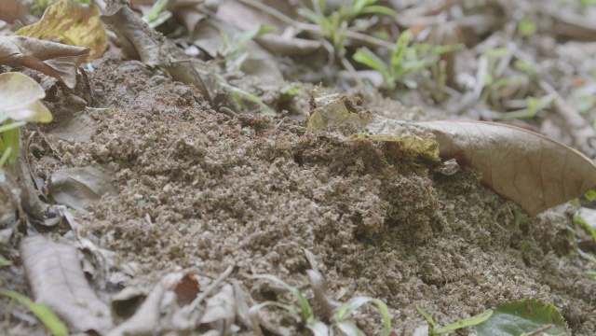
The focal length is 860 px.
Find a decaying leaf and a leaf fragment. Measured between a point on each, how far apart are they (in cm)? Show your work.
Decaying leaf: pixel (366, 125), depth ≈ 37.8 cm
Leaf fragment: pixel (80, 186), depth ≈ 34.6 cm
Difference in the image plane ≈ 12.0 cm
Depth difference = 37.8 − 34.6 = 3.2 cm
Straight-line distance = √(difference in the image plane² + depth difference²) = √(12.0² + 3.2²) = 12.4 cm
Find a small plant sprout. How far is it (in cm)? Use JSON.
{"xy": [402, 60], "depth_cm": 56.3}
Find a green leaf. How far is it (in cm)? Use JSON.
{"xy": [296, 295], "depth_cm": 31.9}
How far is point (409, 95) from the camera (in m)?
0.554
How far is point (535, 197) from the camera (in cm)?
41.8
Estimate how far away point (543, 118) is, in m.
0.604
